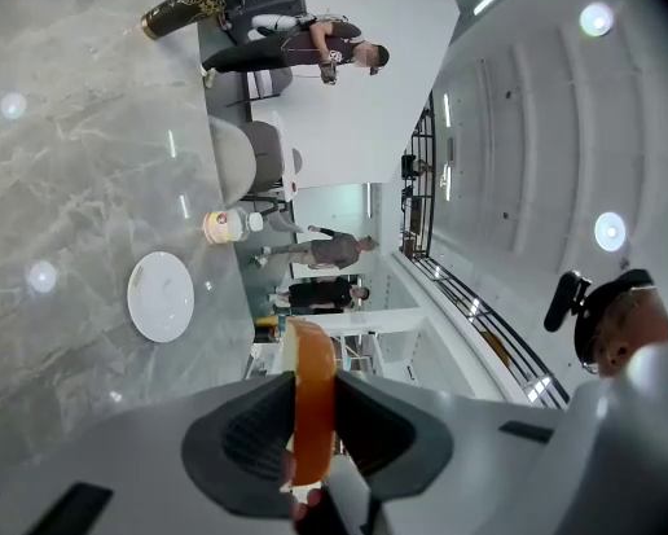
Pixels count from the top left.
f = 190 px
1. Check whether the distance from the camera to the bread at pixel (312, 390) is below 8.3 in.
yes
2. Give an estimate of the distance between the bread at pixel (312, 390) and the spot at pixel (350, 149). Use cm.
Looks like 303.6 cm.
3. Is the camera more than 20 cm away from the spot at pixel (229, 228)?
yes
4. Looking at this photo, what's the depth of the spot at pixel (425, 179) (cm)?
452.1 cm, roughly.
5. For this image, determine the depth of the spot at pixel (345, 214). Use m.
Maybe 5.418 m.
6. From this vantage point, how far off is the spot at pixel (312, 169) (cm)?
Estimated at 263.4 cm.
